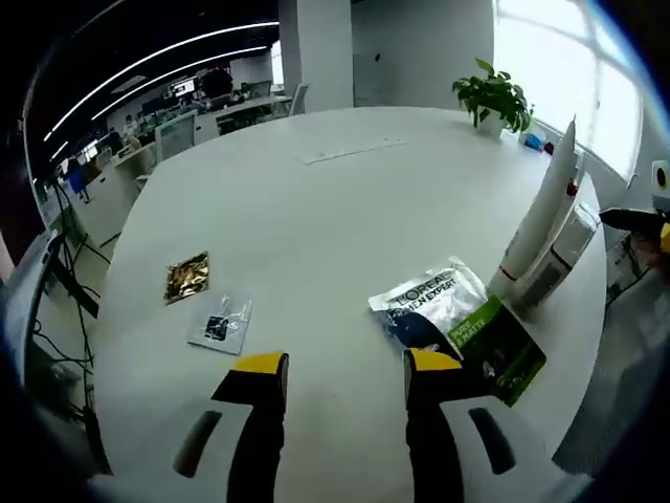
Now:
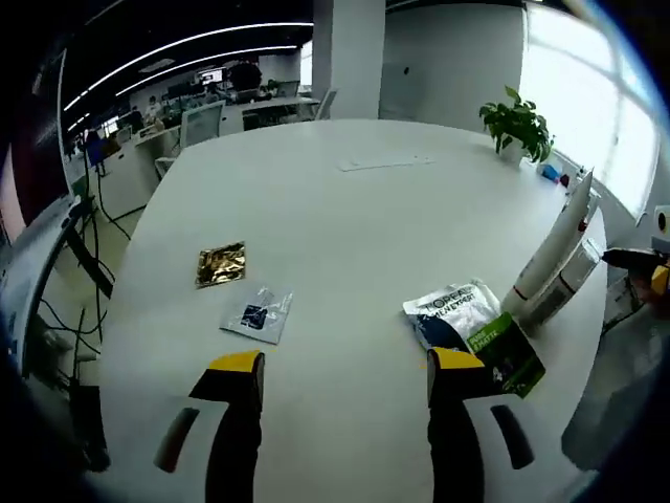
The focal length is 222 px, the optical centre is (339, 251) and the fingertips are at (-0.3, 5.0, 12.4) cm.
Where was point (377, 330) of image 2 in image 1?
[342, 332]
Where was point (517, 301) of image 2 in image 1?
[505, 282]
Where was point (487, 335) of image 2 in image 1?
[472, 326]
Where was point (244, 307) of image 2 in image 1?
[207, 319]
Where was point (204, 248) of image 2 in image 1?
[172, 263]
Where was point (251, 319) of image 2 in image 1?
[214, 330]
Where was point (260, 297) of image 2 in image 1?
[222, 307]
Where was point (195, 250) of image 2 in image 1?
[165, 266]
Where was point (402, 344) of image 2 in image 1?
[373, 344]
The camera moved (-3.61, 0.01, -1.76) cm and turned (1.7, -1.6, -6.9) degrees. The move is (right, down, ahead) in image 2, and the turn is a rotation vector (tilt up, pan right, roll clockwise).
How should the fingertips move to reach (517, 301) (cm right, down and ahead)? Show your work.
Match in image 1: (505, 282)
Lens distortion: too large to triangulate
Estimated depth ~ 18.3 cm
Right of the camera ~ 19.9 cm
Down from the camera ~ 5.6 cm
From the fingertips = (right, down, depth) - fingertips = (19.9, 5.6, 18.3) - (-0.3, 5.0, 12.4) = (20.2, 0.6, 5.9) cm
Between the fingers? no
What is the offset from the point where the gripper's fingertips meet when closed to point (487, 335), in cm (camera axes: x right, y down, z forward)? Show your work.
Match in image 1: (472, 326)
Lens distortion: too large to triangulate
Estimated depth ~ 17.7 cm
Right of the camera ~ 15.1 cm
Down from the camera ~ 8.6 cm
From the fingertips = (right, down, depth) - fingertips = (15.1, 8.6, 17.7) - (-0.3, 5.0, 12.4) = (15.4, 3.6, 5.3) cm
Between the fingers? no
